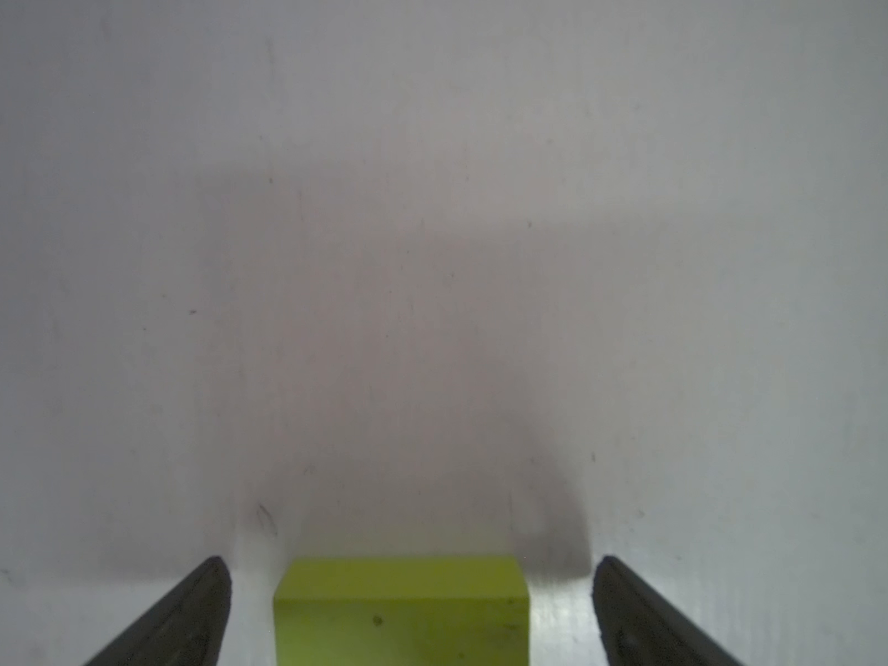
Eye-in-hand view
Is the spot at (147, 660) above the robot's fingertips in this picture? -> no
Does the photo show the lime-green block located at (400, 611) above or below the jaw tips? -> below
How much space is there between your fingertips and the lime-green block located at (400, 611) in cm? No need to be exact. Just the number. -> 1
